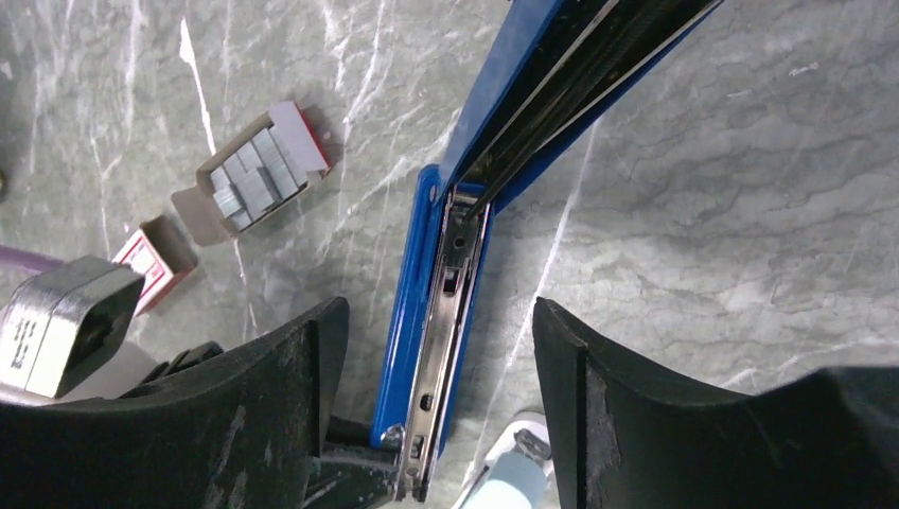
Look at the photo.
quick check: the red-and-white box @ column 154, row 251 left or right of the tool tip From what I can see, left.
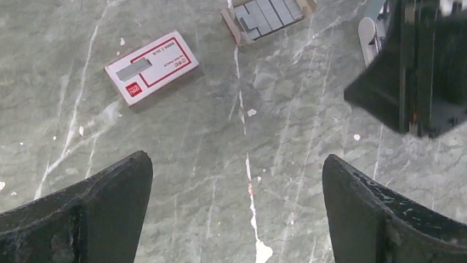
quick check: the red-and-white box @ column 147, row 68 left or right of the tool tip From what I can see, left.
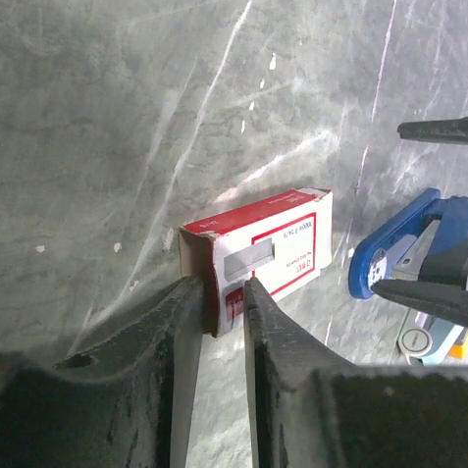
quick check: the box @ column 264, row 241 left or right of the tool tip From what I can see, right.
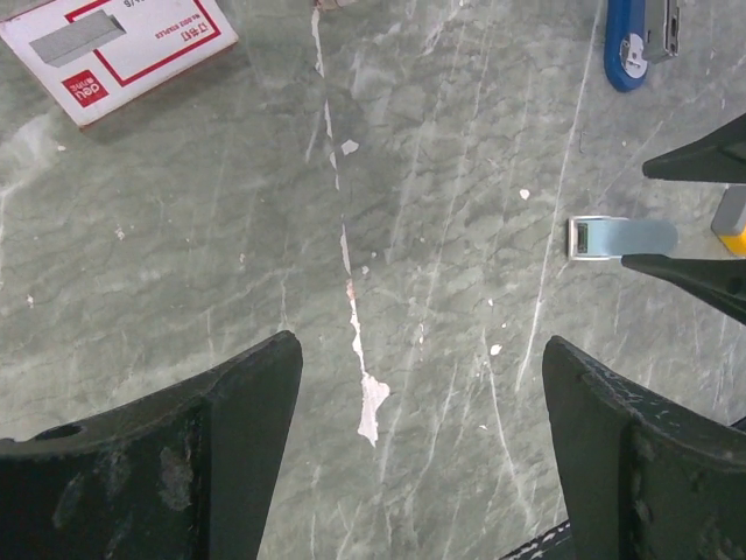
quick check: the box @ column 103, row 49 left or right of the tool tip From what I can see, left.
